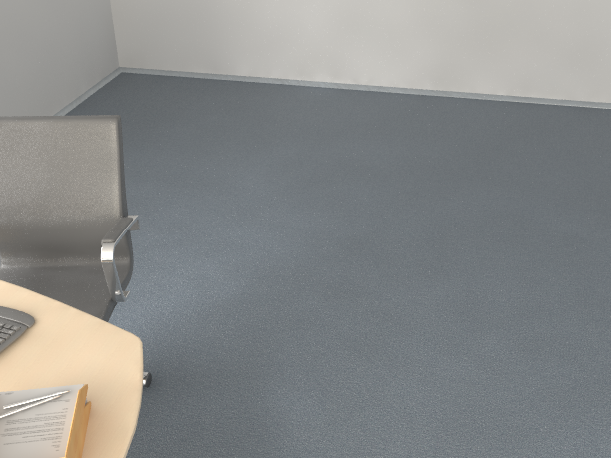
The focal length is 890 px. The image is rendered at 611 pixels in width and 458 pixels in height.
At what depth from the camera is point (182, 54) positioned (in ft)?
21.2

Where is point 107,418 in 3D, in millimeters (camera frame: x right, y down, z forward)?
(-498, 477, 2309)

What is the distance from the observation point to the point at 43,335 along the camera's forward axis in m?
2.62

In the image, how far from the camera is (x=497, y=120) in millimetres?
5653

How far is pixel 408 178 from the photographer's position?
4.99 metres

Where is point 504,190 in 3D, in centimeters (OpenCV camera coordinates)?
(110, -21, 482)

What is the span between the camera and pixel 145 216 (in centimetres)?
473

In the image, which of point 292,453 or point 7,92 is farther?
point 7,92

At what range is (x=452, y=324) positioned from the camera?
12.4 ft

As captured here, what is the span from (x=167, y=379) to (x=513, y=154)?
2.64 m

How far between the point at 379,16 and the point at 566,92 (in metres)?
1.36

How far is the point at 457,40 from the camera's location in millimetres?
5843

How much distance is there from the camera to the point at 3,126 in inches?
127

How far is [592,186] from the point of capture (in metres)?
4.82

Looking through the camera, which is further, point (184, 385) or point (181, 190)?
point (181, 190)

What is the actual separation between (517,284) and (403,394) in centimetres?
93

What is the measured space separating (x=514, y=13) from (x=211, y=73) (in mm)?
2235

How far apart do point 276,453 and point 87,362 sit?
3.11 feet

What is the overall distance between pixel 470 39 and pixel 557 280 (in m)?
2.33

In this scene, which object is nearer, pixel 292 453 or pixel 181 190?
pixel 292 453

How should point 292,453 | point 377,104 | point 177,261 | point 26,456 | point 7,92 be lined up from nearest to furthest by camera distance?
point 26,456 → point 292,453 → point 177,261 → point 7,92 → point 377,104

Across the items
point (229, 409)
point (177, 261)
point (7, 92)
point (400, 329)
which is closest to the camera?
point (229, 409)

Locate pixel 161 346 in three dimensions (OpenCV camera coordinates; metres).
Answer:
(-0.59, 0.49, 3.75)
